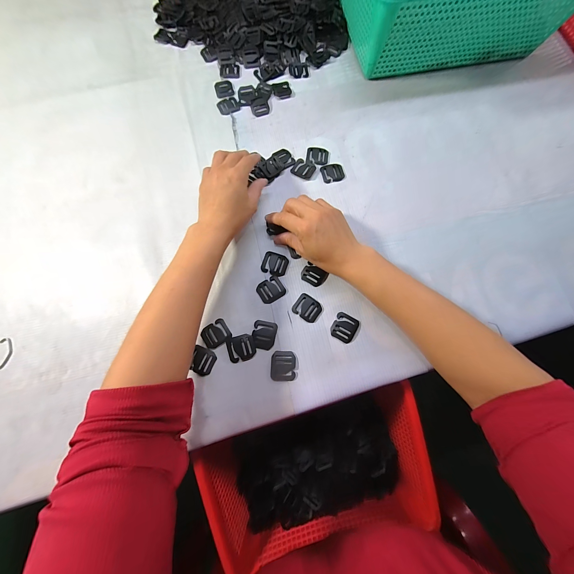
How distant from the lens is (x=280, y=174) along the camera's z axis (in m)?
0.384

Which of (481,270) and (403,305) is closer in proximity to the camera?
(403,305)

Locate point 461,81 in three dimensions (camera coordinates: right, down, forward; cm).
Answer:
(31.5, -37.0, 44.0)

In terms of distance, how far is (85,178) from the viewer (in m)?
0.383

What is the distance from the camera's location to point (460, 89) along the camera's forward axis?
43.5cm

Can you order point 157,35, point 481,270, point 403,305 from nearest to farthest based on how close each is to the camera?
point 403,305, point 481,270, point 157,35

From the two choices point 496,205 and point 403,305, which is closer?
point 403,305

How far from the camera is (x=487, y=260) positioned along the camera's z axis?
342 millimetres

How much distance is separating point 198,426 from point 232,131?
442 millimetres

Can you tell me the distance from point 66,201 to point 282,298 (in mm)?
366

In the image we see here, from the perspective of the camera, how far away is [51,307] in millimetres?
328

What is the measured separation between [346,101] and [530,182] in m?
0.322

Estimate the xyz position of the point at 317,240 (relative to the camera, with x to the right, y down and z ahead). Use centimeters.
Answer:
(3.6, -5.5, 28.8)

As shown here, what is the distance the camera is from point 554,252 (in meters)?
0.353

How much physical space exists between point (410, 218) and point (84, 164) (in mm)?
516

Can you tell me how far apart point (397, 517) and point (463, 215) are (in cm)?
45.9

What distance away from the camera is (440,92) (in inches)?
16.95

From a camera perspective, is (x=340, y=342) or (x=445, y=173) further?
(x=445, y=173)

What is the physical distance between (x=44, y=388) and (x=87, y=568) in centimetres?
25.4

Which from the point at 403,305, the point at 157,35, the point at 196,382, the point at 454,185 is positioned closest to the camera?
the point at 403,305

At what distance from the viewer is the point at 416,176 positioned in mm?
385

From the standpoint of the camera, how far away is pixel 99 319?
0.325 meters

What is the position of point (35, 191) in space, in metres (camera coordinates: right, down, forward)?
(-0.388, -0.147, 0.376)
